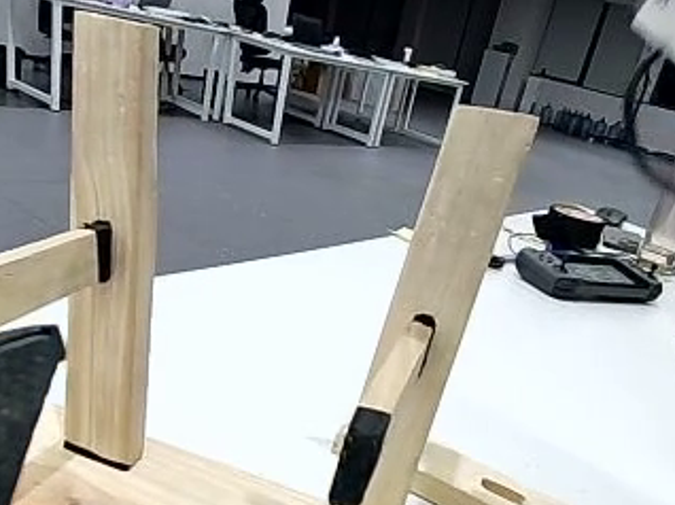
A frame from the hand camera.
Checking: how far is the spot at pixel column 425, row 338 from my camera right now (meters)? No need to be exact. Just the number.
0.28
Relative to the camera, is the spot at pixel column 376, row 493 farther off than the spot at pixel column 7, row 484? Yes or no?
yes
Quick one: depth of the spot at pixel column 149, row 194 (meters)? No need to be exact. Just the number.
0.28
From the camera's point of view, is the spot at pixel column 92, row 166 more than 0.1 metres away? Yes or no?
yes
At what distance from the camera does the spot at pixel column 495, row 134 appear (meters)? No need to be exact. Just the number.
0.26
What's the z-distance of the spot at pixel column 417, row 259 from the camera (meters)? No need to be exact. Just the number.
0.29
